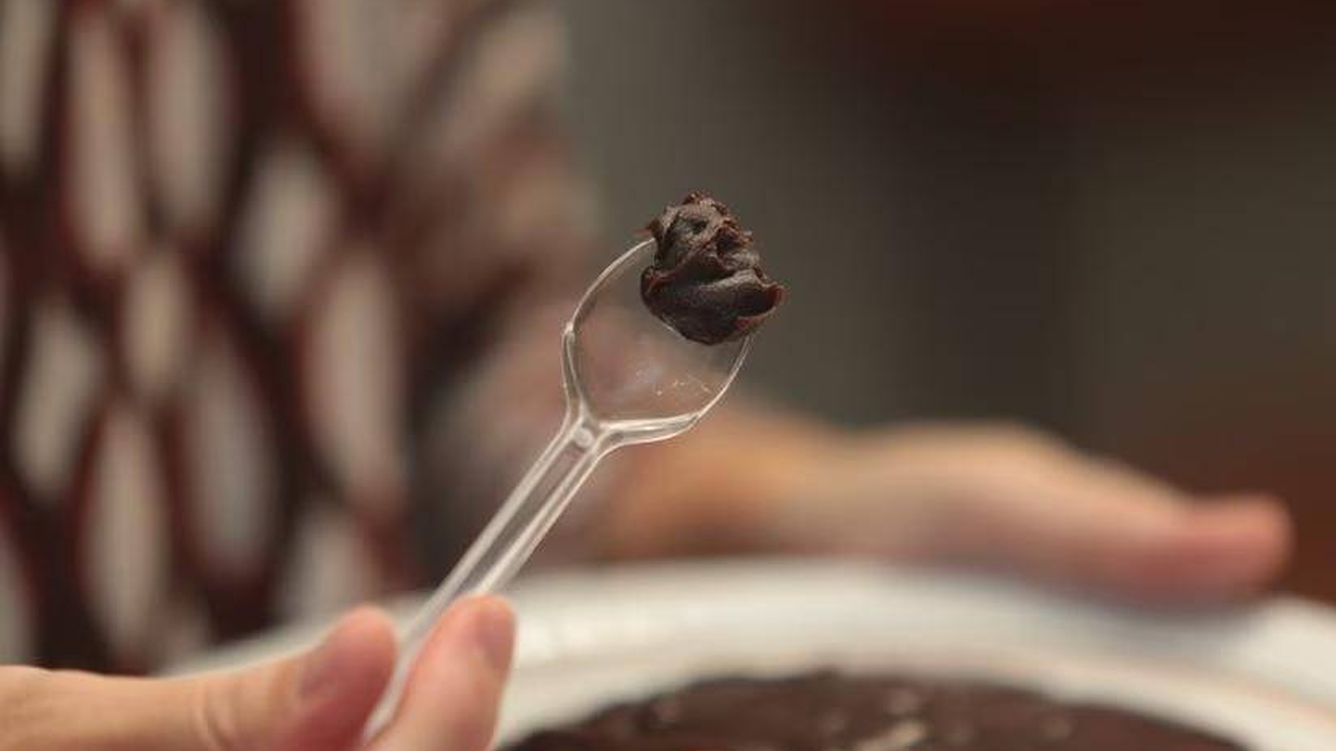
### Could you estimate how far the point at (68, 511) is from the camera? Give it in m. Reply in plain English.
From the viewpoint of this photo, the point at (68, 511) is 0.499 m away.

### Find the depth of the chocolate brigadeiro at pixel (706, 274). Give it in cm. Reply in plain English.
The distance from the camera to the chocolate brigadeiro at pixel (706, 274) is 35.7 cm.

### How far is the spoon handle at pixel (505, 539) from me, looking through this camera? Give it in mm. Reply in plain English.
The range from the camera to the spoon handle at pixel (505, 539) is 345 mm.

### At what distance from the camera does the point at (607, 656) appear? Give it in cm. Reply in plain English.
The distance from the camera to the point at (607, 656) is 50.2 cm.

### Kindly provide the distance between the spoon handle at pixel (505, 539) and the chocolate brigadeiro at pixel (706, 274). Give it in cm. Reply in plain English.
The Euclidean distance from the spoon handle at pixel (505, 539) to the chocolate brigadeiro at pixel (706, 274) measures 4.7 cm.

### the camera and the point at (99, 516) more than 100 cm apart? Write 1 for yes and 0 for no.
0

